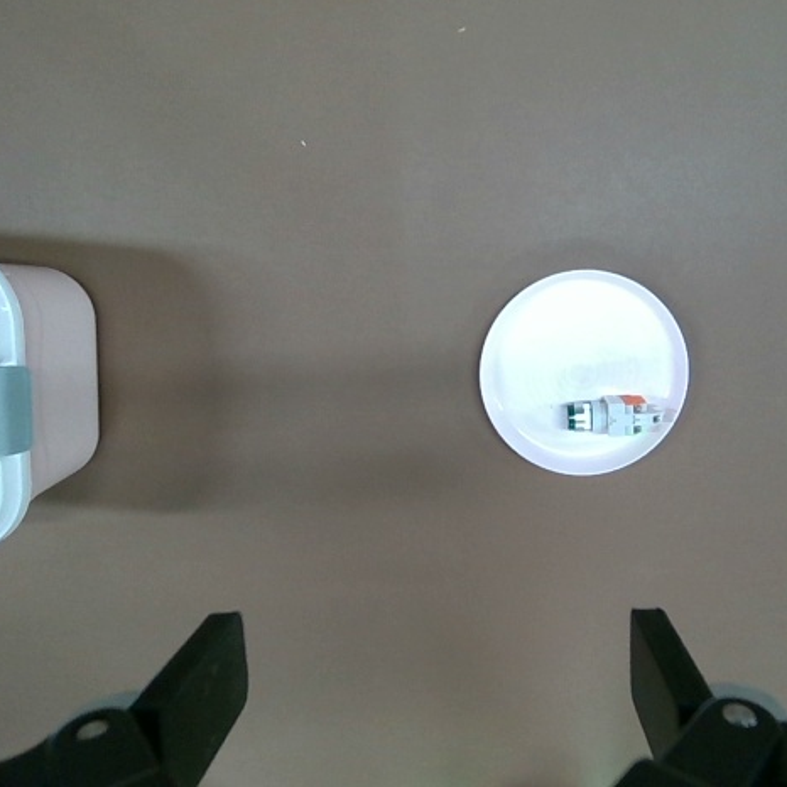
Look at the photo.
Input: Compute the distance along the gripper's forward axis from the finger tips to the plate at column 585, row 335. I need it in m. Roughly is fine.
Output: 0.43
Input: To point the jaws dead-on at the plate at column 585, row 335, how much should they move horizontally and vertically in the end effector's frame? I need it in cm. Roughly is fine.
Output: right 11 / up 5
